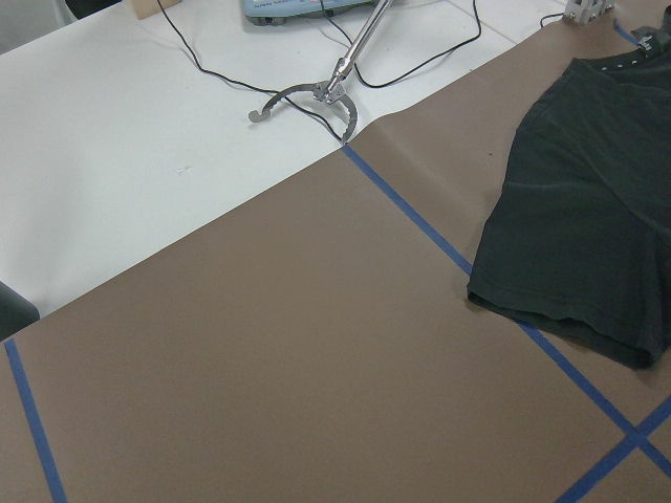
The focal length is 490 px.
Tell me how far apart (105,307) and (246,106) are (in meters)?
0.415

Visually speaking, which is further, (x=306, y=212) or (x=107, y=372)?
(x=306, y=212)

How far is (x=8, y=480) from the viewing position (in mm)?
404

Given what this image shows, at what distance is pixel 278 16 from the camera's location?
2.819 ft

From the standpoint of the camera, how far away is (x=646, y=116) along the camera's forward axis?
550 millimetres

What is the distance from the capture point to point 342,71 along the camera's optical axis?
29.51 inches

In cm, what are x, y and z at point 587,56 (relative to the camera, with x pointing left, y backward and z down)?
(-31.9, -61.7, -25.2)

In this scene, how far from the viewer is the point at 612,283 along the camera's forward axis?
0.446 metres

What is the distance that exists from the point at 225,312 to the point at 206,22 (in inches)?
26.03

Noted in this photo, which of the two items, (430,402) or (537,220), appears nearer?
(430,402)

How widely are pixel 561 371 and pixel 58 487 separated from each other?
43.0 cm

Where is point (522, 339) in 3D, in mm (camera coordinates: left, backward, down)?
(-165, -431, 75)

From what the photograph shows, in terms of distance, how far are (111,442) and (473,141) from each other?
47.4 centimetres

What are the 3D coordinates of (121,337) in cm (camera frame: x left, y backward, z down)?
(20.5, -46.4, 8.0)

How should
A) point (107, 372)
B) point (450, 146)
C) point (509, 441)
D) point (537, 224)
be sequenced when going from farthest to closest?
1. point (450, 146)
2. point (537, 224)
3. point (107, 372)
4. point (509, 441)

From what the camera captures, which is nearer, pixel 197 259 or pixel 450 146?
pixel 197 259

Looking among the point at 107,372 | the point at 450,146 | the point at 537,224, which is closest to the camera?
the point at 107,372

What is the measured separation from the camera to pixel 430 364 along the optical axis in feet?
1.397

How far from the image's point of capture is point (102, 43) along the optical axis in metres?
0.890

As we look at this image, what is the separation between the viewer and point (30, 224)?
26.59 inches

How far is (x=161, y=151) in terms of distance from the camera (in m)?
0.730

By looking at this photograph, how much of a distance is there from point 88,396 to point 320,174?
318mm

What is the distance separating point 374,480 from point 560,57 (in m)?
0.553
